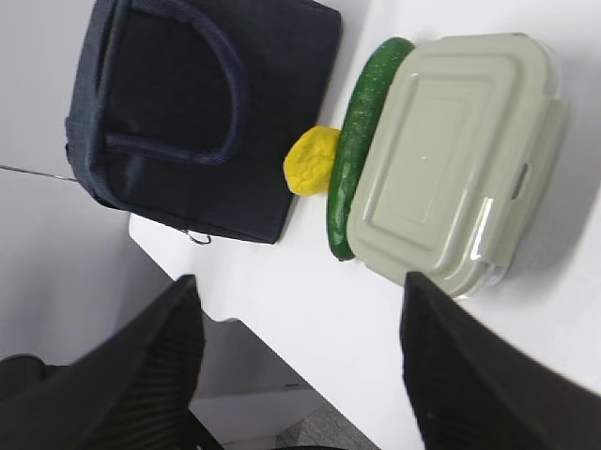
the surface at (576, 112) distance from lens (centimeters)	25.7
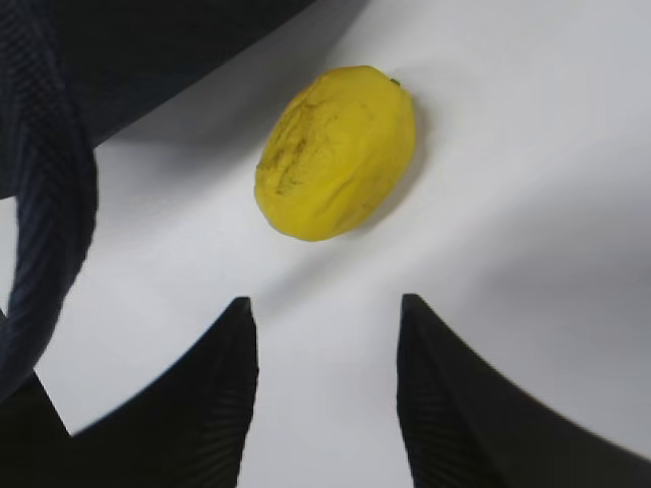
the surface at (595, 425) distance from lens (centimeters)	18.5
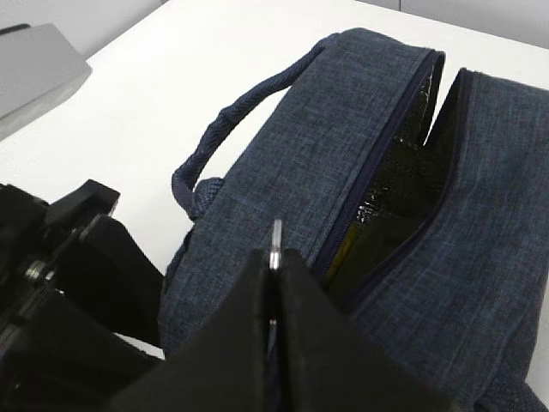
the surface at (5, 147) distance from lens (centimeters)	55.8
